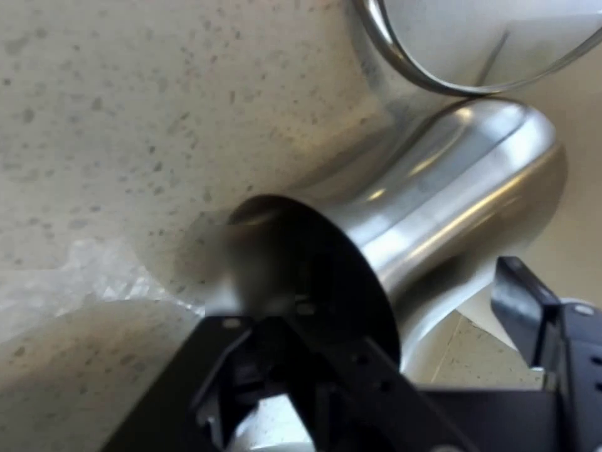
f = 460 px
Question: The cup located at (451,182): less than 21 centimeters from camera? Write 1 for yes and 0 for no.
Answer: 1

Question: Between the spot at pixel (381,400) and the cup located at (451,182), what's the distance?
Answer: I'd say 10.3 centimeters.

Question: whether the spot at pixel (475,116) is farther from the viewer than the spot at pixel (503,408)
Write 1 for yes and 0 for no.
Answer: 1

